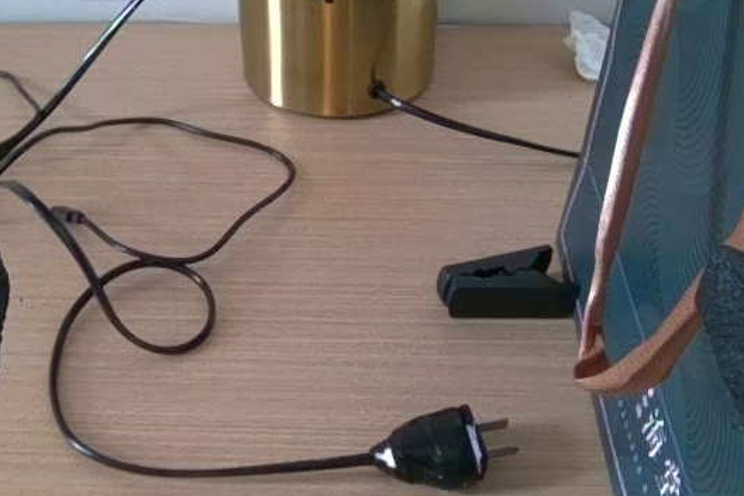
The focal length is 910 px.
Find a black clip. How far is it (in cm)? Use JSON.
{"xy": [506, 286], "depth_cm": 42.9}
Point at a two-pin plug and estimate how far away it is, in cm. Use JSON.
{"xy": [434, 448], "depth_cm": 36.5}
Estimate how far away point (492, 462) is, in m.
0.38
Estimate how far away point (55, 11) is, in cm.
63.6
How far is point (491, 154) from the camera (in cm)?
52.4
